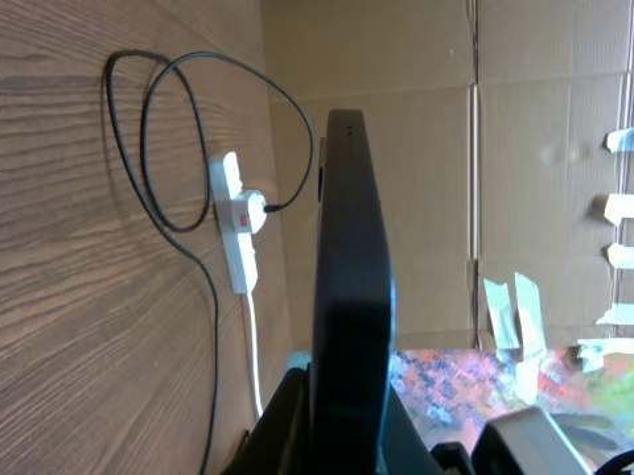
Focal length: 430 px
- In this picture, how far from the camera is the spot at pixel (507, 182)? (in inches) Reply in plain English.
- It's 38.2 in away.
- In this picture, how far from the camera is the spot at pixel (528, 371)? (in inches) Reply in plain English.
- It's 42.2 in away.
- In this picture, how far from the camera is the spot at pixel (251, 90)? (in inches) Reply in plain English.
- It's 32.1 in away.
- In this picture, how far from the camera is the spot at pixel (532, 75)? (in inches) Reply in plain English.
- It's 36.0 in away.
